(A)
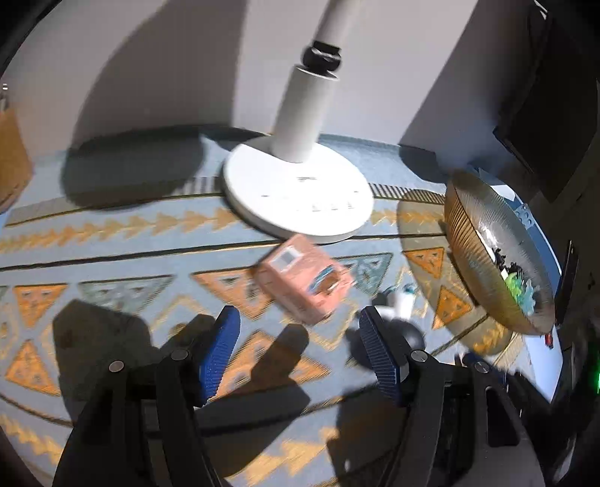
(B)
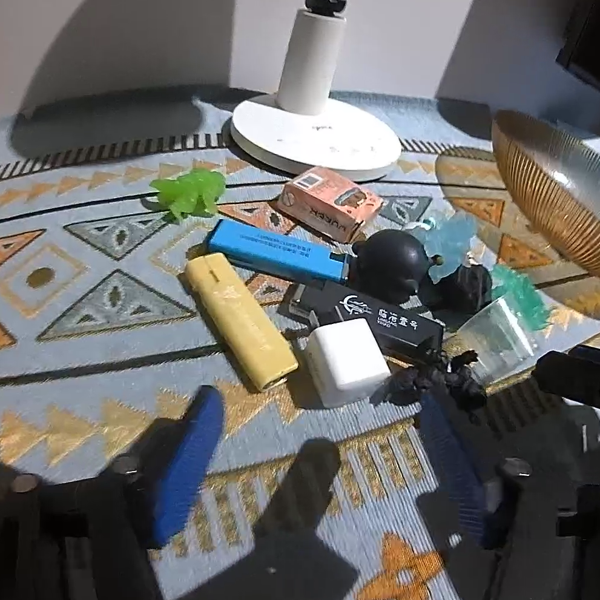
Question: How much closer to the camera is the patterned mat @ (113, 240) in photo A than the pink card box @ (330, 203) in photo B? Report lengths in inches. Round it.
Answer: 3 inches

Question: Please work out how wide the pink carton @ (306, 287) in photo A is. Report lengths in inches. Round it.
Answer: 2 inches

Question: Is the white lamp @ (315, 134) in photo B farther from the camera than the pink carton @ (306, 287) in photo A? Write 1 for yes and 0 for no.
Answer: 1

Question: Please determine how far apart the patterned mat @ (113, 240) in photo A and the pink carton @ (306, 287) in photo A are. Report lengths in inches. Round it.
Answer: 6 inches

